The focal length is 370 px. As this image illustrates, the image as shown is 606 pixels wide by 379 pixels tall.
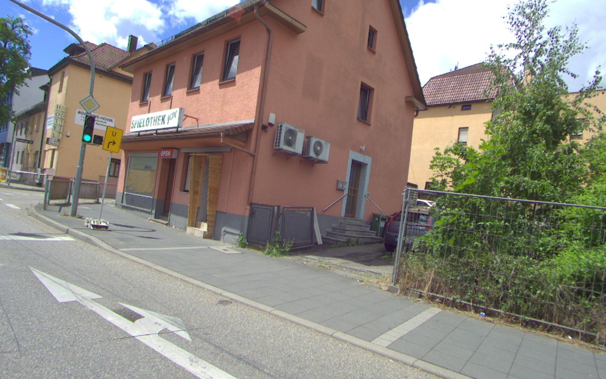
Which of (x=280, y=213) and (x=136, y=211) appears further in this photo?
(x=136, y=211)

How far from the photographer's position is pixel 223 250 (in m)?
9.59

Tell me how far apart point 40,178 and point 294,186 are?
80.6 feet

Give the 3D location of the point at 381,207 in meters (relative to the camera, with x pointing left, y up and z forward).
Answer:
(-3.24, -0.73, 15.42)

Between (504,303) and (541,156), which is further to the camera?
(541,156)

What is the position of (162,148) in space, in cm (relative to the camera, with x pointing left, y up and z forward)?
(532, 150, 1437)

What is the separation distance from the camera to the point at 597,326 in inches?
217

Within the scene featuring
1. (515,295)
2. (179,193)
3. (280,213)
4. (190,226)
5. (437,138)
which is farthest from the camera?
(437,138)

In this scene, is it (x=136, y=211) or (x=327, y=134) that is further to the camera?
(x=136, y=211)

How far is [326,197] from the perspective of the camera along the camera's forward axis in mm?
13001

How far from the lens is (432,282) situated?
22.1 feet

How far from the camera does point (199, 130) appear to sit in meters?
12.0

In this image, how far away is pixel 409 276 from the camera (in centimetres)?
699

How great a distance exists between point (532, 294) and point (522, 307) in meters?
0.34

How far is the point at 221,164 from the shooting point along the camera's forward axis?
11518 millimetres

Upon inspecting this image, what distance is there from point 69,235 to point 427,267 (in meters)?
8.36

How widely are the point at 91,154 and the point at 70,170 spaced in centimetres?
166

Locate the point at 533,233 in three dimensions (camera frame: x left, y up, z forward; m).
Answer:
(-5.07, -0.93, 8.13)

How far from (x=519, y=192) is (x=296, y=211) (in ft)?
20.7

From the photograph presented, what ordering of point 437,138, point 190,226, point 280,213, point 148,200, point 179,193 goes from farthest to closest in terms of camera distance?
point 437,138
point 148,200
point 179,193
point 190,226
point 280,213

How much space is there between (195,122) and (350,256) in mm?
6944

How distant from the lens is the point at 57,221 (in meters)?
10.4

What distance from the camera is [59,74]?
2793 cm
